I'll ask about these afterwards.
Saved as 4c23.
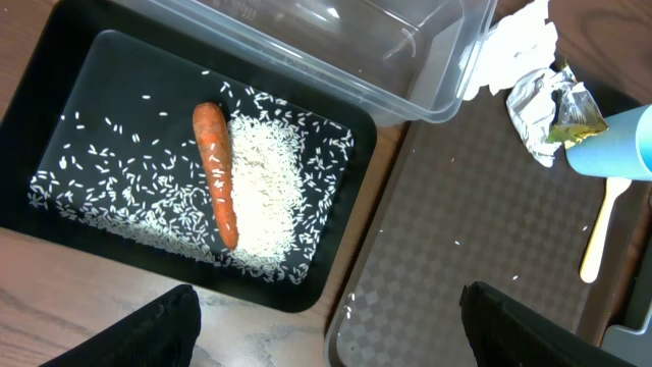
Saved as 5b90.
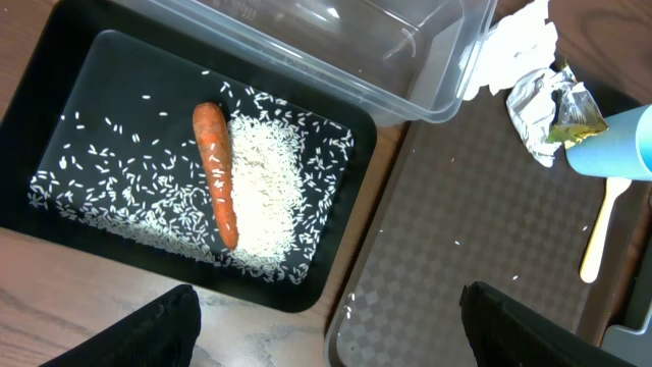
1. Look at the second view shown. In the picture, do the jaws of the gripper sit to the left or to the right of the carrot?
right
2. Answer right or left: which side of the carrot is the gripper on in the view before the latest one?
right
